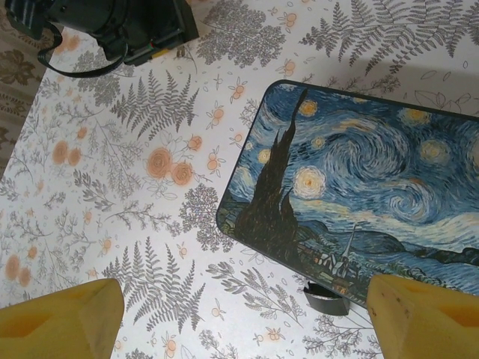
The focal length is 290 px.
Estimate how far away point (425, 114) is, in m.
0.18
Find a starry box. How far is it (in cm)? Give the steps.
Pixel: (374, 187)
Edges: (338, 296), (377, 99)
Apparent size = √((377 − 338)² + (296 − 99)²) = 201 px
Actual size ≈ 12.9 cm
Depth = focal length × actual size / apparent size = 290 × 12.9 / 201 = 18.6 cm
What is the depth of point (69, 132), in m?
0.47
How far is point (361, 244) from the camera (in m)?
0.18
